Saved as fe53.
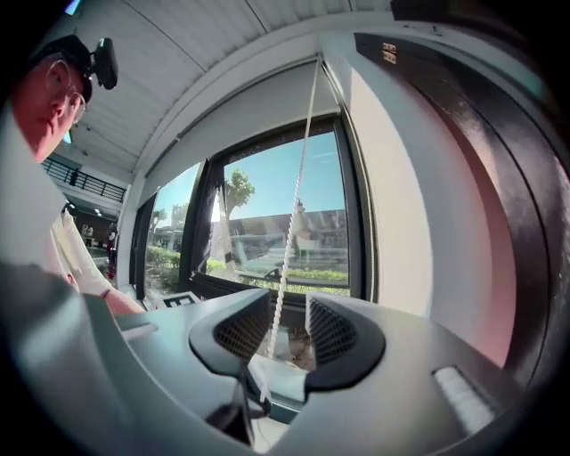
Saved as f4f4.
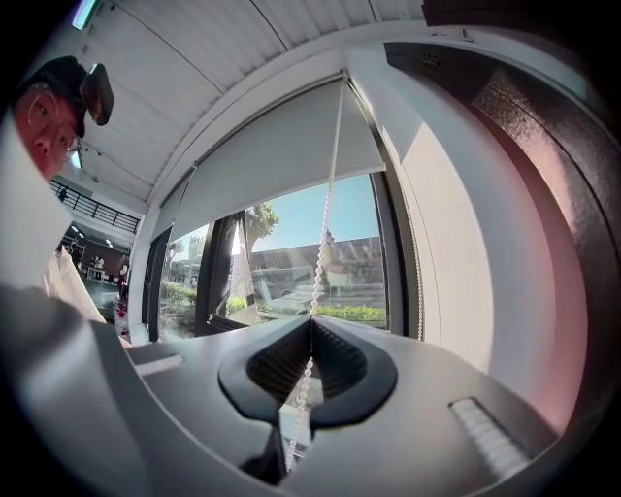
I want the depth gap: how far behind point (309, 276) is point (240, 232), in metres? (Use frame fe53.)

About 0.161 m.

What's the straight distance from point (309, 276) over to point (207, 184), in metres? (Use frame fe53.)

About 0.781 m.

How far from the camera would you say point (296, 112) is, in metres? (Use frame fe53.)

About 0.503 m.

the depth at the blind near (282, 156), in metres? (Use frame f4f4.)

About 0.559 m.

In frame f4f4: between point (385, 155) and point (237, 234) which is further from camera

Point (237, 234).

